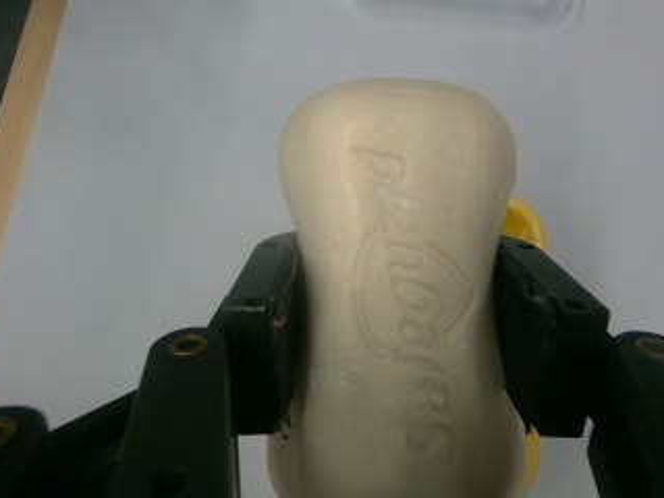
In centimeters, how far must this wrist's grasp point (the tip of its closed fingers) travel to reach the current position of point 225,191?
14.0

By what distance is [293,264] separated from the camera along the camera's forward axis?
0.089 meters

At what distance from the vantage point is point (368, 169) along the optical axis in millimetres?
82

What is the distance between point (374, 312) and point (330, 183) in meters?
0.025

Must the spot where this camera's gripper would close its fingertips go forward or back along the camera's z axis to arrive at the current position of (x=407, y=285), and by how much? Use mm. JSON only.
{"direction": "back", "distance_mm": 32}

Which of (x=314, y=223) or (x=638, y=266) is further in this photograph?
(x=638, y=266)

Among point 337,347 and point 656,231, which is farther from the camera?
point 656,231

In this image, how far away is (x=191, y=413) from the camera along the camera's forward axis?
0.056 metres

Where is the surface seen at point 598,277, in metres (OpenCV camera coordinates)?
(0.140, 0.015, 0.230)

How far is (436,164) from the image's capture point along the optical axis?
8.0 centimetres

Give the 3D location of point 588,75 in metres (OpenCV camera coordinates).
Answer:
(0.147, -0.099, 0.251)

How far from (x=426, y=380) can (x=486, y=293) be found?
0.022 meters

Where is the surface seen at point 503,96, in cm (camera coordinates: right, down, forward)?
(9.5, -8.5, 24.6)

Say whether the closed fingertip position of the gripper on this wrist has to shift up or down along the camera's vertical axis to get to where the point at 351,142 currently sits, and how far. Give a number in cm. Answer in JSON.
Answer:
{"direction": "up", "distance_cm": 2.6}

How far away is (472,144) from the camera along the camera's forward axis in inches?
3.13

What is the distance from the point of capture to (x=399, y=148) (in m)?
0.082

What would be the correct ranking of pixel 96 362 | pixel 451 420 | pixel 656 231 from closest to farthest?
pixel 451 420
pixel 96 362
pixel 656 231

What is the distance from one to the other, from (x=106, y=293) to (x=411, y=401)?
0.617ft

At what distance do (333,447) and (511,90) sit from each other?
0.758 ft

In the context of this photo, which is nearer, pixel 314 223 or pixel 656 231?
pixel 314 223

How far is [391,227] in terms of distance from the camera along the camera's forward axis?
3.15 inches

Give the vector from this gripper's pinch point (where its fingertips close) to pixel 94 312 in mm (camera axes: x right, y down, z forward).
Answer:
(-125, 24, 105)

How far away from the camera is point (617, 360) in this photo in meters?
0.065

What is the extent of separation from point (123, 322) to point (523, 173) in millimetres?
217

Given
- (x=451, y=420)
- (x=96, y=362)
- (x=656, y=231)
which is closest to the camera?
(x=451, y=420)

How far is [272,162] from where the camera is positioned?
0.767 ft

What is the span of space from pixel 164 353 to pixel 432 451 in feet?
0.145
